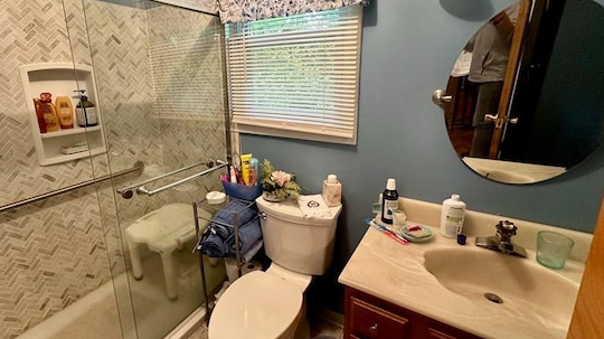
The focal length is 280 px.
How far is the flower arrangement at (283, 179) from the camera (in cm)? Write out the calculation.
Edge pixels: (270, 161), (270, 201)
Actual span ≈ 21.3 cm
Span in pixels = 201 - 161 = 40 px
Depth = focal length · actual span / span in pixels = 280 · 21.3 / 40 = 149.1 cm
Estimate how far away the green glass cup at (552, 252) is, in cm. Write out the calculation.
Edge pixels: (554, 231), (554, 270)
Actual span ≈ 13.4 cm
Span in pixels = 270 - 231 = 39 px
Depth = focal length · actual span / span in pixels = 280 · 13.4 / 39 = 96.2 cm
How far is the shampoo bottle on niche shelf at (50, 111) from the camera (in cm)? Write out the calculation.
Edge pixels: (45, 92), (53, 131)
Actual span ≈ 23.3 cm
Span in pixels = √((53 - 45)² + (131 - 92)²) = 40 px
Depth = focal length · actual span / span in pixels = 280 · 23.3 / 40 = 163.1 cm
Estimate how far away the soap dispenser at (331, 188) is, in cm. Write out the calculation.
Edge pixels: (332, 174), (331, 207)
Actual span ≈ 17.0 cm
Span in pixels = √((332 - 331)² + (207 - 174)²) = 33 px
Depth = focal length · actual span / span in pixels = 280 · 17.0 / 33 = 144.2 cm
